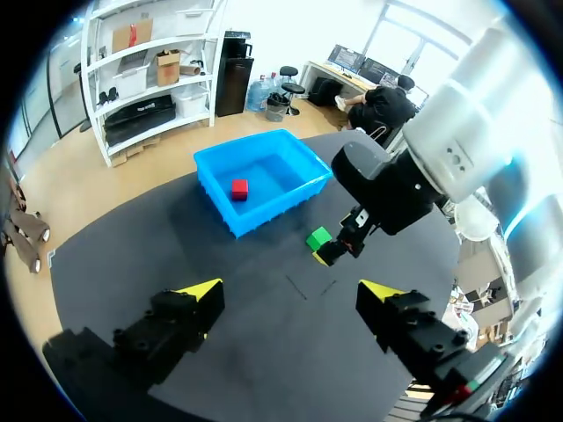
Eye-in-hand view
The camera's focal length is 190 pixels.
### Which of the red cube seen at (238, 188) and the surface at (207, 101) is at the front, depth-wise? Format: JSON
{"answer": "red cube seen at (238, 188)"}

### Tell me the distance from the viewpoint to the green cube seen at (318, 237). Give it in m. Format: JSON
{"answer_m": 0.32}

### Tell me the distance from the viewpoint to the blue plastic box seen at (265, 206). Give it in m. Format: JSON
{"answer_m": 0.27}

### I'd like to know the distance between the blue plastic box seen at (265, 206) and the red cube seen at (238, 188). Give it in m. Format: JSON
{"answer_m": 0.08}

